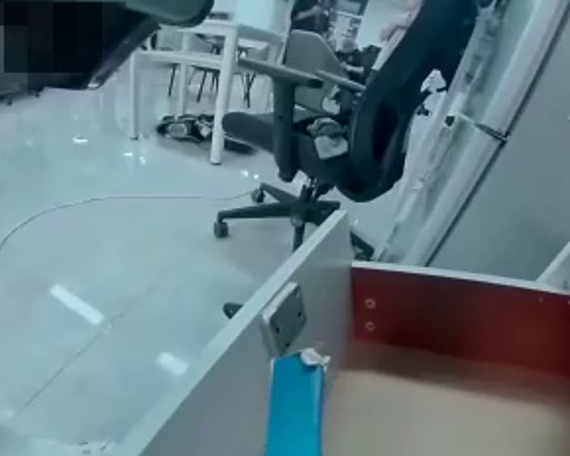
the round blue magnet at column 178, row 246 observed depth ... Can't see any round blue magnet.
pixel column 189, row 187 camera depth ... 148.9cm.
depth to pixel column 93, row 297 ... 80.2cm.
